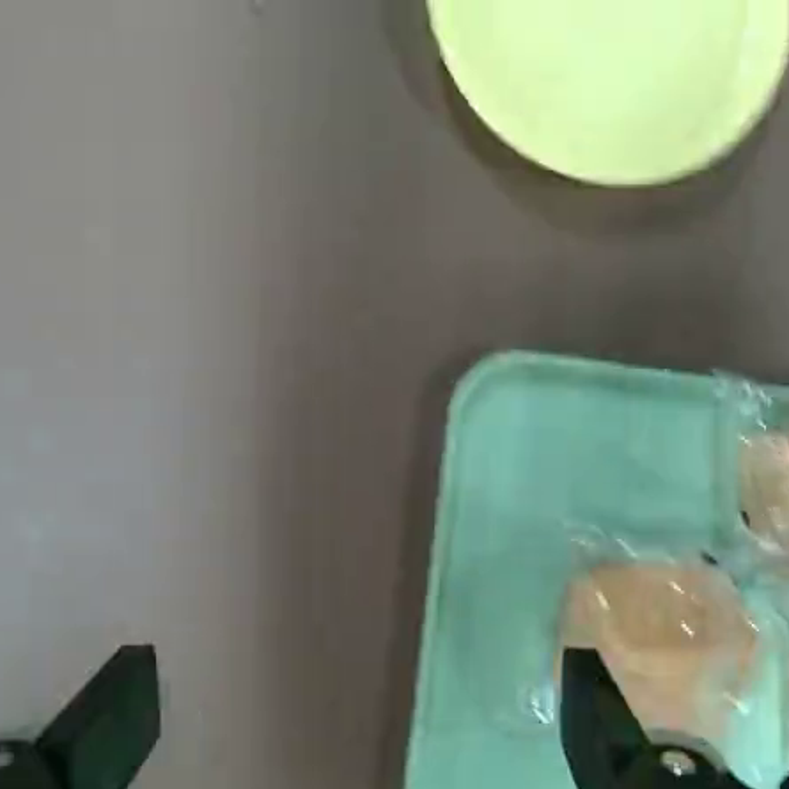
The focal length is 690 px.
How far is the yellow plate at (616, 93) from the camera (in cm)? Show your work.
Real span ≈ 15.9 cm
Opposite edges: (461, 93), (773, 93)
Span in pixels = 773 − 461 = 312 px
Depth = focal length × real span / span in pixels = 690 × 15.9 / 312 = 35.2 cm
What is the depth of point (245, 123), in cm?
32.7
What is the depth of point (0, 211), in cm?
31.4
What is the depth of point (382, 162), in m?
0.34
